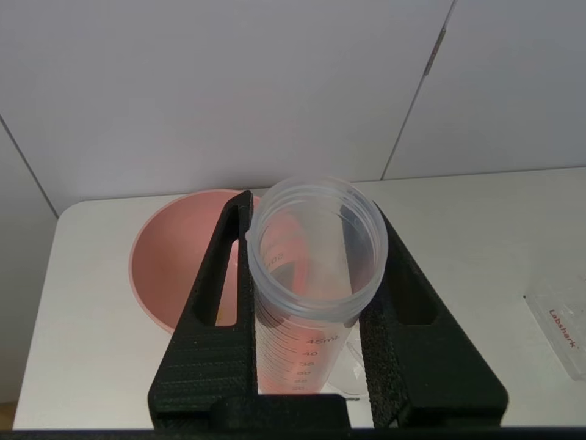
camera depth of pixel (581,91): 45.4 cm
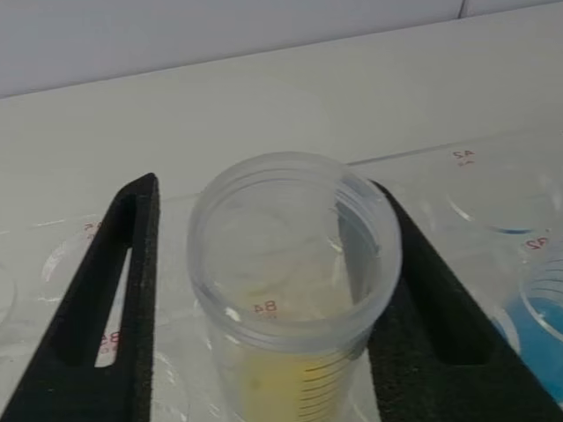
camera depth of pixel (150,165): 27.9 cm
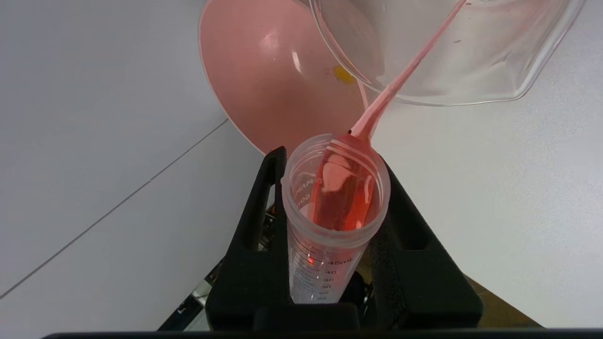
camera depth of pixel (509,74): 9.9 cm
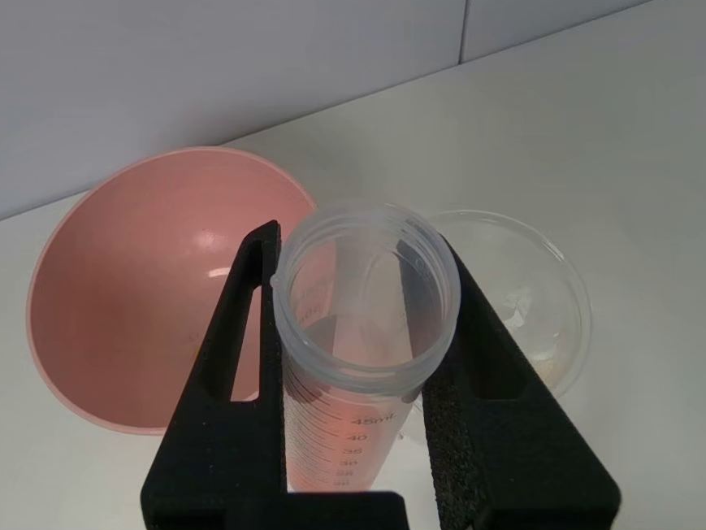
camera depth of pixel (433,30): 35.5 cm
